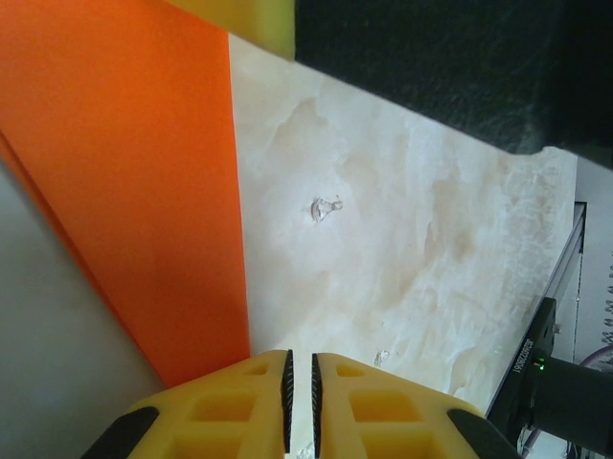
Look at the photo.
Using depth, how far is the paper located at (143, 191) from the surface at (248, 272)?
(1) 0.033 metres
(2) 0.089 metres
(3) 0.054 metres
1
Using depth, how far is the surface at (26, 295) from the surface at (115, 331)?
0.017 metres
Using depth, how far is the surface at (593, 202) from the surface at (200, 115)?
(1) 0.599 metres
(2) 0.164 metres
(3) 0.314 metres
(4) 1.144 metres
1
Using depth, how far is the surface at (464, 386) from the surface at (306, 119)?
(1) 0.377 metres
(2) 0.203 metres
2
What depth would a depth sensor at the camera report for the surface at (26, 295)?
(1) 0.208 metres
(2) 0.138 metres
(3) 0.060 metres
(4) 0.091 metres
3
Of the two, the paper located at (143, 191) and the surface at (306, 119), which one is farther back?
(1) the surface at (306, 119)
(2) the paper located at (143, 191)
1
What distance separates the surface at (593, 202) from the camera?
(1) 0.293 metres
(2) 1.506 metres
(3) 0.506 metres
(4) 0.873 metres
3
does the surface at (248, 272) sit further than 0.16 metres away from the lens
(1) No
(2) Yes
1
